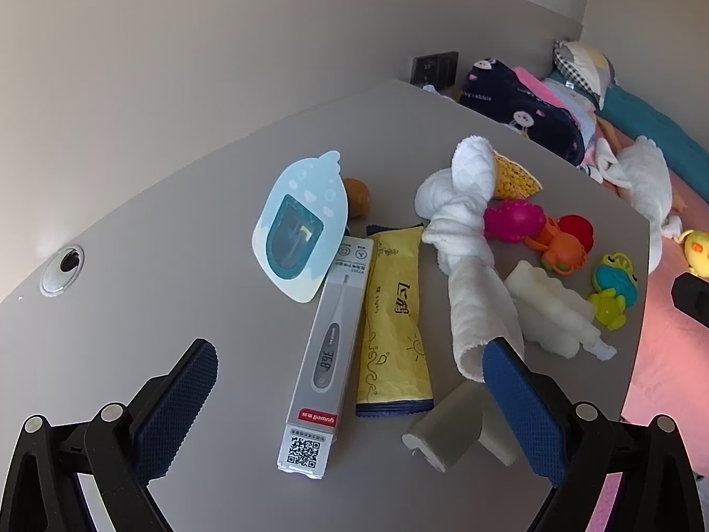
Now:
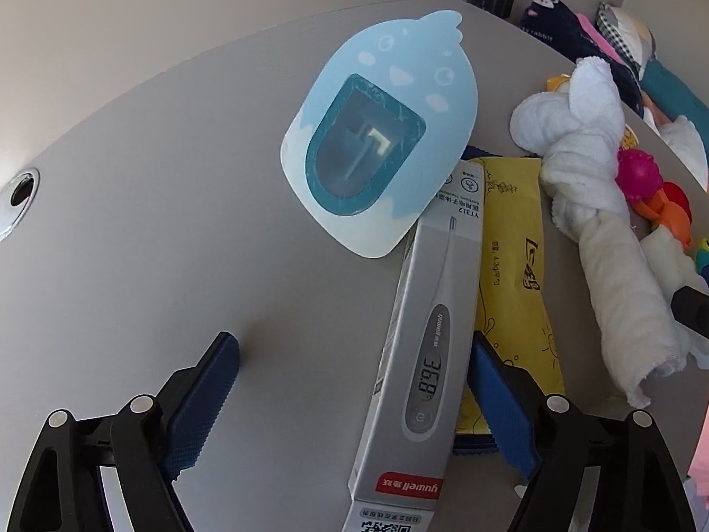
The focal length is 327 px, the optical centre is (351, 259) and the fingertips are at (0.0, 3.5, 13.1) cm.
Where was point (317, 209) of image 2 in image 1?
[274, 276]
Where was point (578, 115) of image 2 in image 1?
[458, 186]
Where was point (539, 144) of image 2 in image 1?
[431, 213]
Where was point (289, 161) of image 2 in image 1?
[257, 248]
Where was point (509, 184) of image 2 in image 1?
[393, 249]
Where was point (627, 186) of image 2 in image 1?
[507, 230]
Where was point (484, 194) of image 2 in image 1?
[372, 258]
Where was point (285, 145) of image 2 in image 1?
[254, 238]
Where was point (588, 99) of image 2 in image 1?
[465, 172]
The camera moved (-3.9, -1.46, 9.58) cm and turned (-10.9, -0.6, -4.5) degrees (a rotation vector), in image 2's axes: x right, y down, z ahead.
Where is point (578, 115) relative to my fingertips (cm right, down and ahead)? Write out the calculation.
In image 1: (458, 186)
Lens distortion: too large to triangulate
Depth by eye ≈ 14.5 cm
Right of the camera ≈ 13.5 cm
Down from the camera ≈ -8.5 cm
Offset = (right, down, depth) − fingertips = (13.5, -8.5, 14.5) − (0.0, 3.5, 13.1) = (13.5, -12.0, 1.4) cm
Between the fingers? no
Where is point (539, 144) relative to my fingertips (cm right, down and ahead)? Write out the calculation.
In image 1: (431, 213)
Lens distortion: too large to triangulate
Depth by eye ≈ 17.0 cm
Right of the camera ≈ 11.7 cm
Down from the camera ≈ -7.1 cm
Offset = (right, down, depth) − fingertips = (11.7, -7.1, 17.0) − (0.0, 3.5, 13.1) = (11.7, -10.6, 3.9) cm
Between the fingers? no
